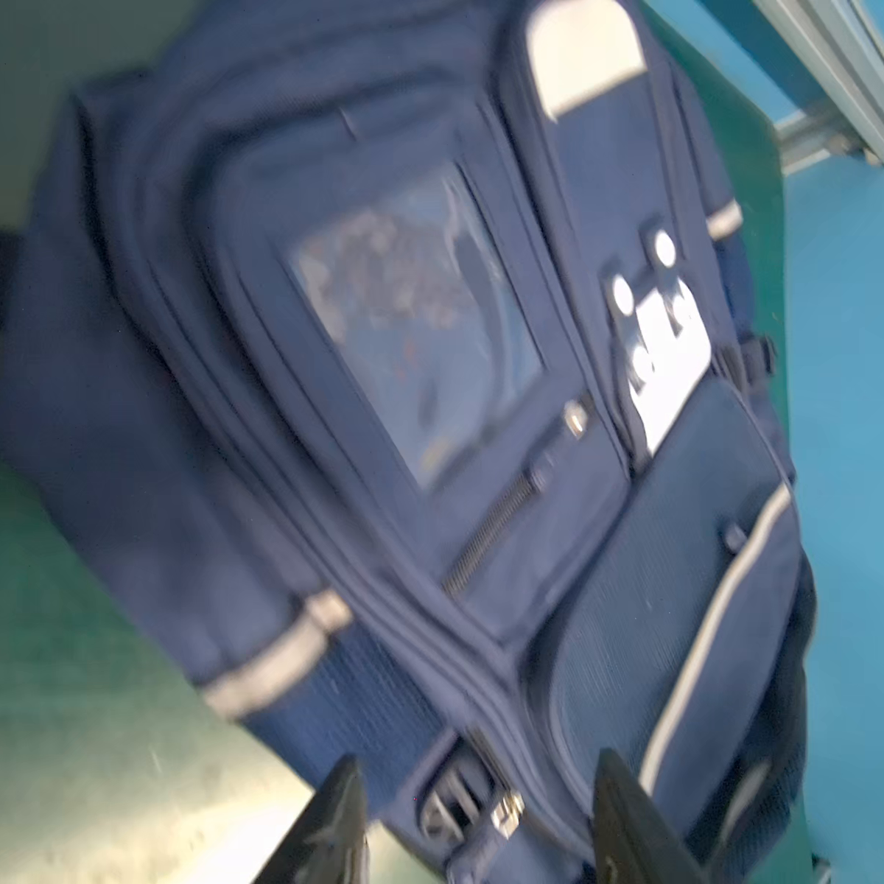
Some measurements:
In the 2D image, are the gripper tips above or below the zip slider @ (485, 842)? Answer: Above.
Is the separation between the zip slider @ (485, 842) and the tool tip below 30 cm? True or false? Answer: True.
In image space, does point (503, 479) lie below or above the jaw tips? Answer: Above.
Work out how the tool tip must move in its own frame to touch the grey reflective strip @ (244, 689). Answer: 6.4 cm to the left / 2.4 cm down / 3.1 cm forward.
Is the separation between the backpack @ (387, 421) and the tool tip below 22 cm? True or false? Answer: True.
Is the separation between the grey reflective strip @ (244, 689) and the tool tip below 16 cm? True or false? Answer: True.
